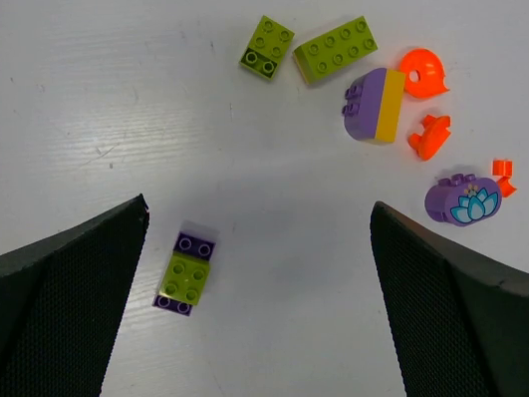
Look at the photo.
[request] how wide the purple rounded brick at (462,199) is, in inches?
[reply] About 2.6 inches.
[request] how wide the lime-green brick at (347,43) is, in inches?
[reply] About 1.2 inches.
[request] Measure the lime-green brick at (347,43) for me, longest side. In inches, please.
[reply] About 2.6 inches.
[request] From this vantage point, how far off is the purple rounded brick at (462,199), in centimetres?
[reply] About 35.8 centimetres.
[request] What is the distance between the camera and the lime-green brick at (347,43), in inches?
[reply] About 12.8 inches.
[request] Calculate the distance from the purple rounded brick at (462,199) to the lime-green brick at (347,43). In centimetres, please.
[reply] About 17.9 centimetres.
